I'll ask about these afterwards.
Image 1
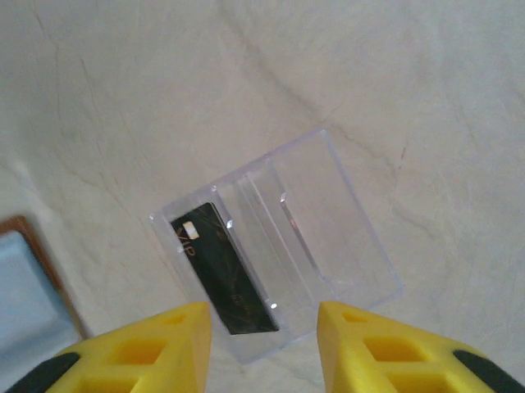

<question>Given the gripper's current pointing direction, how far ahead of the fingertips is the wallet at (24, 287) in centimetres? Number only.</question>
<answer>8.9</answer>
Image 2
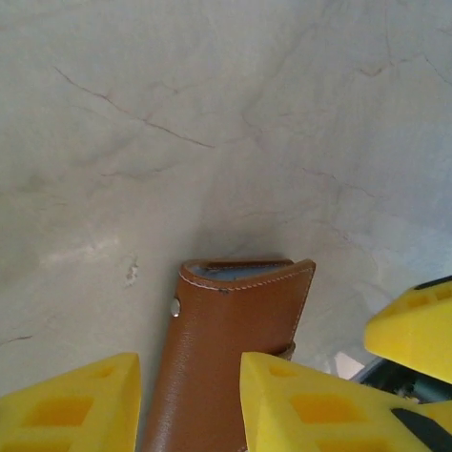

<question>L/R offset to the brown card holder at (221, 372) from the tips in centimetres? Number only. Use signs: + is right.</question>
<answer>1.3</answer>
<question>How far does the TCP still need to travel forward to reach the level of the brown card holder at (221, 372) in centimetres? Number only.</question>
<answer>4.1</answer>
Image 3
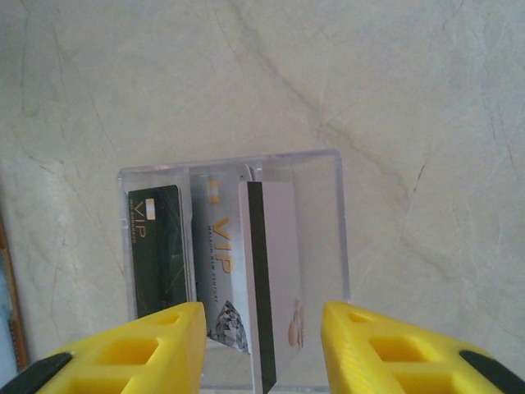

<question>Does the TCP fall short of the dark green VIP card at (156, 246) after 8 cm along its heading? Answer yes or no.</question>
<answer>No</answer>
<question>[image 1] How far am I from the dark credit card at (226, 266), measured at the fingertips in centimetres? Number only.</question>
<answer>10.0</answer>
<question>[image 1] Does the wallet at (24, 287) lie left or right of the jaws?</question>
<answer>left</answer>
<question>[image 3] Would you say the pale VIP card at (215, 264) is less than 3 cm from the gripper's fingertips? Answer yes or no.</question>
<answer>No</answer>
